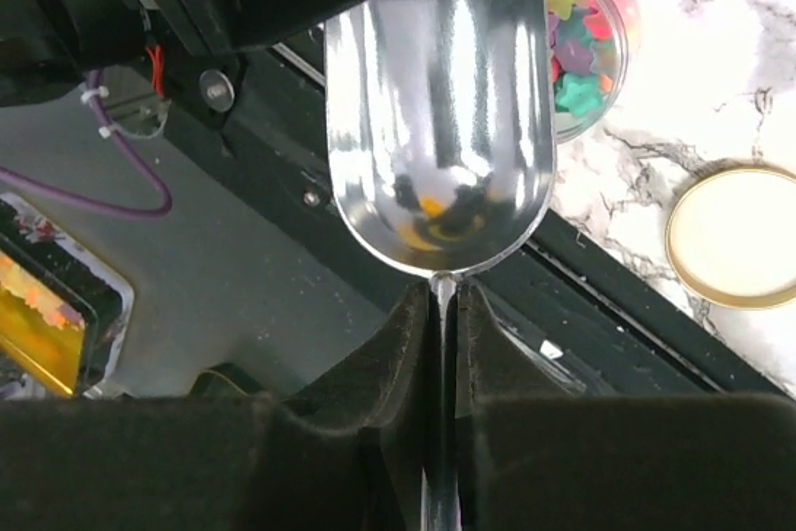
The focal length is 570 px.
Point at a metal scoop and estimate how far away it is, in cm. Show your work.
Location: (439, 73)
Edge pixels: (349, 226), (543, 215)
Apparent size = √((543 − 349)² + (226 − 215)²) = 194 px
Physical size ≈ 4.7 cm
Depth = focal length × physical size / apparent size = 570 × 4.7 / 194 = 13.8 cm
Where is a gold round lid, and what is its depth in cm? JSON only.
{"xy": [750, 231], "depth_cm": 31.5}
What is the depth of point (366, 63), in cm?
14.9
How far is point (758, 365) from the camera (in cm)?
35.2
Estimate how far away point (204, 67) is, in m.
0.406
